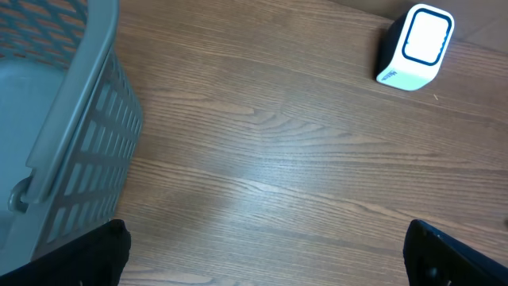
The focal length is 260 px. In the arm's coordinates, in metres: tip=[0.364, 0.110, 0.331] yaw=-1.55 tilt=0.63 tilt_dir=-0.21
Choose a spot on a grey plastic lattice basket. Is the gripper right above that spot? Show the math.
Grey plastic lattice basket: pixel (71, 114)
Where the gripper would land: (220, 196)
Error right in the picture ≈ -0.104 m
Error up in the picture ≈ 0.061 m
Picture right, in the arm's axes = (cos(yaw), sin(yaw)) = (cos(-1.55), sin(-1.55)) = (0.021, -1.000)
Picture up, in the arm's axes = (-sin(yaw), cos(yaw)) = (1.000, 0.021)
Move = error right × picture right + error up × picture up = -0.104 × (0.021, -1.000) + 0.061 × (1.000, 0.021) = (0.059, 0.105) m
New position = tip + move = (0.364, 0.110) + (0.059, 0.105) = (0.423, 0.215) m
Distance to move = √(0.059² + 0.105²) = 0.120 m
Lined up (within 0.02 m)? 0.120 ≥ 0.02, so no
